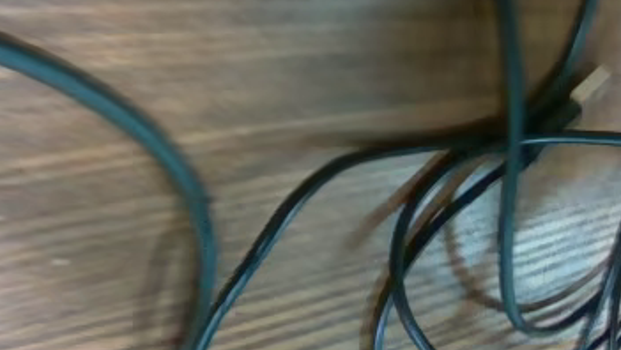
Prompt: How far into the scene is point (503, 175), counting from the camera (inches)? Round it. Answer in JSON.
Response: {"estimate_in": 6}

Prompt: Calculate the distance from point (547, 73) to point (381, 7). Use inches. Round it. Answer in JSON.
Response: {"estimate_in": 2}

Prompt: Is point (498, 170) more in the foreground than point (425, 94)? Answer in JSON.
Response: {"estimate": false}

